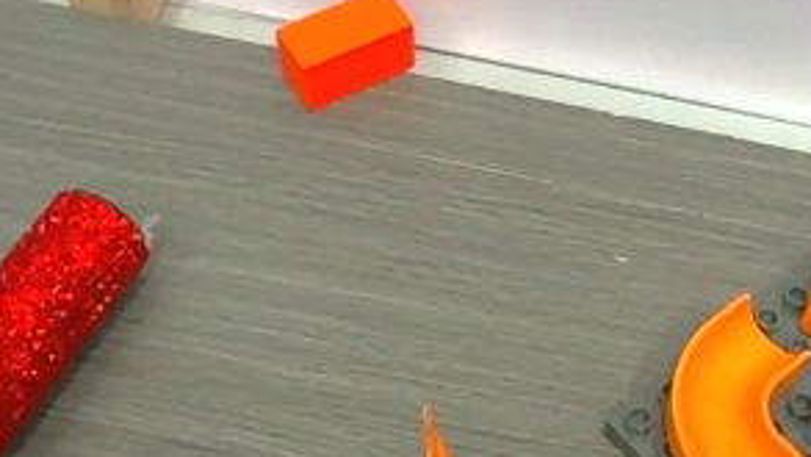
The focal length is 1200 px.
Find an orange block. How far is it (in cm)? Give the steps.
Pixel: (350, 42)
Opposite edges: (284, 74), (411, 20)
Size in the image = sqrt((411 - 284)**2 + (74 - 20)**2) = 138 px
True size ~ 5.5 cm
Distance from the camera = focal length * true size / size in the image = 1200 * 5.5 / 138 = 47.8 cm
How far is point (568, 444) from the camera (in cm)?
41.6
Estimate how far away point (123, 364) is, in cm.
42.8
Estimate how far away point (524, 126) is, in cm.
48.6
